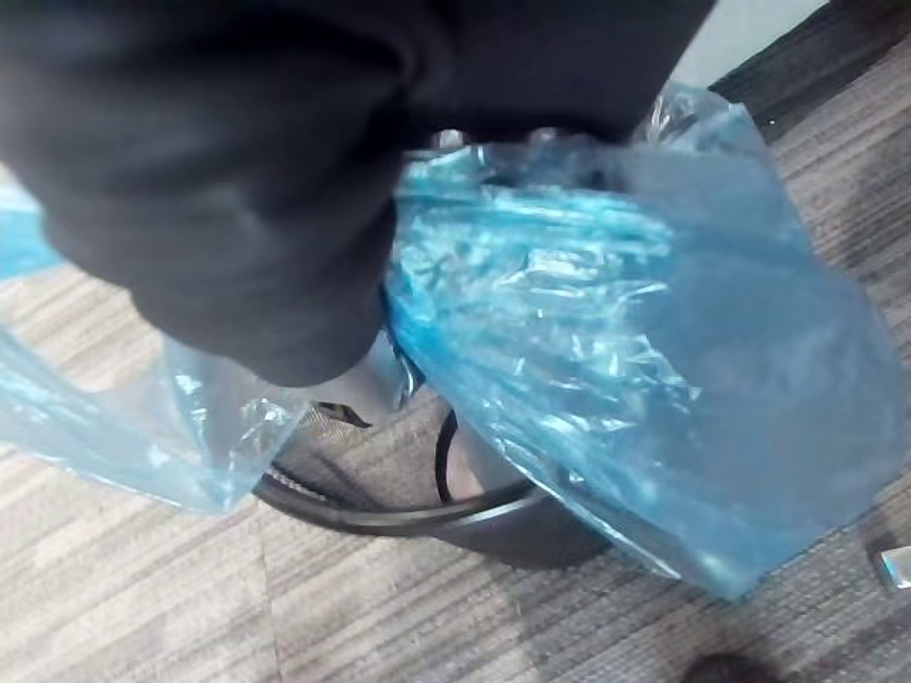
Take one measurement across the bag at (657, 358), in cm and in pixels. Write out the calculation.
True size: about 9.4 cm
Endpoints: (518, 145), (789, 558)
Size in the image = sqrt((789 - 518)^2 + (558 - 145)^2) = 494 px
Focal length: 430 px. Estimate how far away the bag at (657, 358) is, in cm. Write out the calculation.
Depth = focal length * true size / size in the image = 430 * 9.4 / 494 = 8.2 cm
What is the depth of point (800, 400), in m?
0.076
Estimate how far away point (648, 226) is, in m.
0.072
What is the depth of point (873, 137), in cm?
43.7
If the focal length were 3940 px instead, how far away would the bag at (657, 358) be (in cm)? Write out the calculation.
Depth = focal length * true size / size in the image = 3940 * 9.4 / 494 = 75.0 cm
